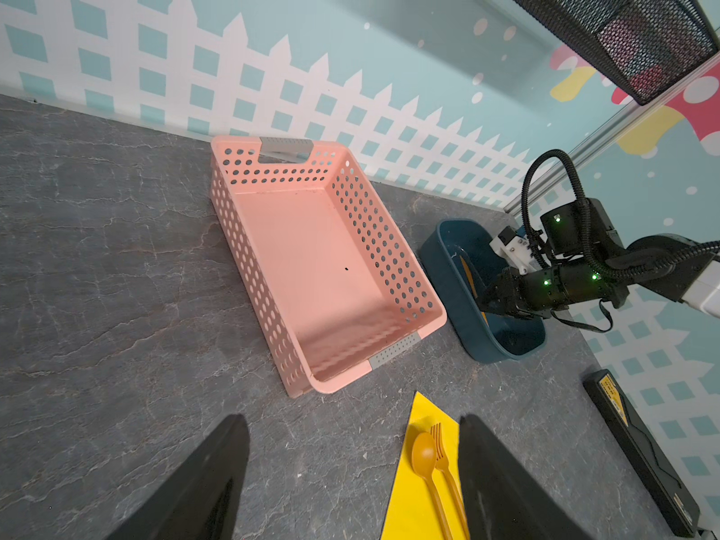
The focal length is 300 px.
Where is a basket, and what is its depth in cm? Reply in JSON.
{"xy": [311, 261], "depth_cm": 42.9}
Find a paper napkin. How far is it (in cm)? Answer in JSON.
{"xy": [409, 505], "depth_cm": 32.8}
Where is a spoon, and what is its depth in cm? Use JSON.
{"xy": [425, 460], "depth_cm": 35.2}
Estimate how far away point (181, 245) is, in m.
0.355
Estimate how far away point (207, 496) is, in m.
0.071
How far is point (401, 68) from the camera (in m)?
0.486
